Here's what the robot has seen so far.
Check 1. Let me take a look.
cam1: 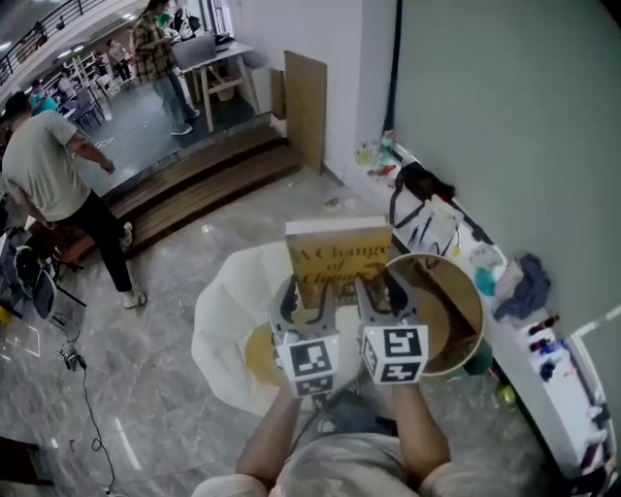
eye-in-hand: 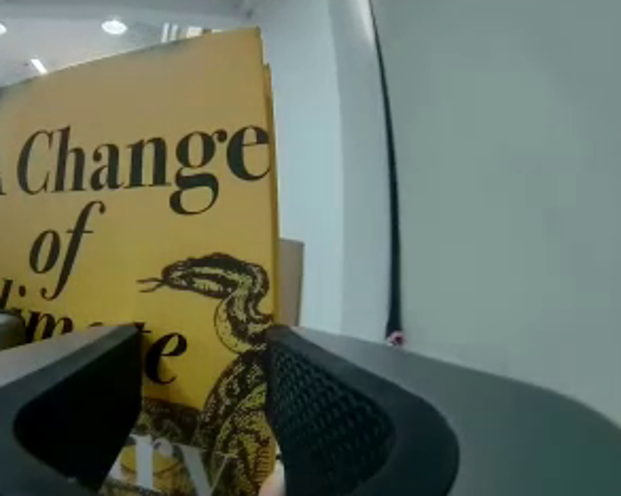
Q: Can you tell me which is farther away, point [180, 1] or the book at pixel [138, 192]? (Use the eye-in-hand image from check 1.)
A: Point [180, 1].
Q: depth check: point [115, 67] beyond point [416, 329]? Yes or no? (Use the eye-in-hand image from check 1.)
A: No.
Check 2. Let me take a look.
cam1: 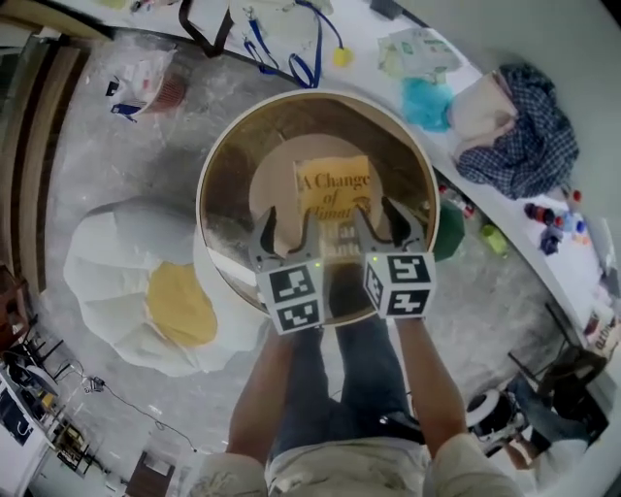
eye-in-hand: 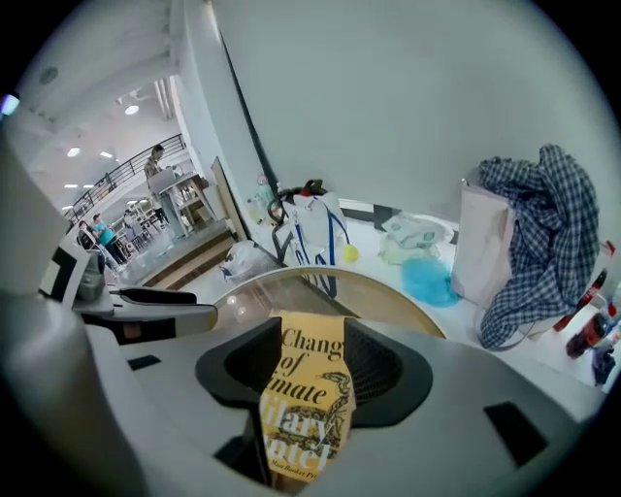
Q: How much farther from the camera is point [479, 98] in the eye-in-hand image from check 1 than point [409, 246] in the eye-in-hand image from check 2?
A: 643 mm.
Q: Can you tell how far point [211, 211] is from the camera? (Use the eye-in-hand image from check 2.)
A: 1879 mm.
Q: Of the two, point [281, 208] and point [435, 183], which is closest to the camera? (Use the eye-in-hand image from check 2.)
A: Point [435, 183].
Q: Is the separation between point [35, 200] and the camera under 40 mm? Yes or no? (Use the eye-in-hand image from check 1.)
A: No.
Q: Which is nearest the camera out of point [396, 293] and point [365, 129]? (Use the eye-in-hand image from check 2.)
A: Point [396, 293].
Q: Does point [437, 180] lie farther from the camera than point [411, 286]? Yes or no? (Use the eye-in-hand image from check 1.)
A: No.
